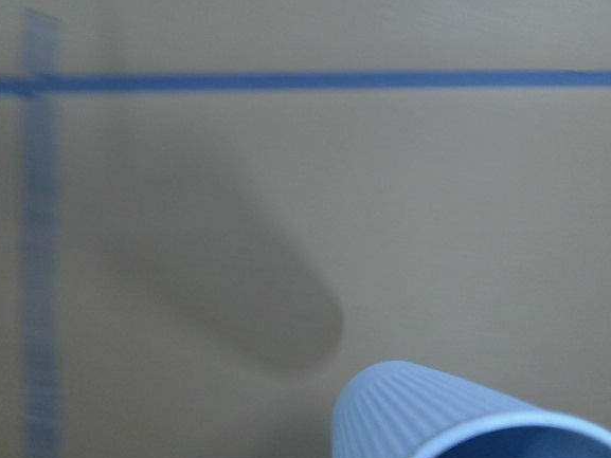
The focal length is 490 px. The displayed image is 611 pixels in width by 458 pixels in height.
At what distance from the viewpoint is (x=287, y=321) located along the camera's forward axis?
27.6 cm

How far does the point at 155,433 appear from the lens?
270 millimetres

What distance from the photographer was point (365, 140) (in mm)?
277

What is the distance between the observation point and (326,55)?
273mm

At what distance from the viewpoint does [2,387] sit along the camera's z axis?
26.0 cm

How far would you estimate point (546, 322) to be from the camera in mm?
294

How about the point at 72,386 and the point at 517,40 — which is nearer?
the point at 72,386

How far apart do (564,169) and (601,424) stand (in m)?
0.159

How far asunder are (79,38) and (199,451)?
0.231 m

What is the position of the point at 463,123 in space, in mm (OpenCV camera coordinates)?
(90, -61, 283)

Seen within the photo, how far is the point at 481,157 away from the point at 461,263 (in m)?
0.063

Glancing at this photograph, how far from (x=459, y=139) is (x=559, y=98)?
0.066 meters

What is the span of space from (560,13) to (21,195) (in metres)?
0.317

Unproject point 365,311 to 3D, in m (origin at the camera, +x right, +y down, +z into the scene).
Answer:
(0.035, 0.047, 0.281)

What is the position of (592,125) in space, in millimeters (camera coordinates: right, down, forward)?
(170, -61, 292)

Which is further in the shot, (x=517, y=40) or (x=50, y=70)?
(x=517, y=40)

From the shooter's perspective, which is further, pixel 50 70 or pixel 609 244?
pixel 609 244

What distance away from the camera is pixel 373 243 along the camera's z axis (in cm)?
28.0

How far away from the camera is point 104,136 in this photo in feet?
0.856

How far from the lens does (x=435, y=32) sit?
28.0 cm

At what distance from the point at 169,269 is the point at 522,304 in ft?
0.673
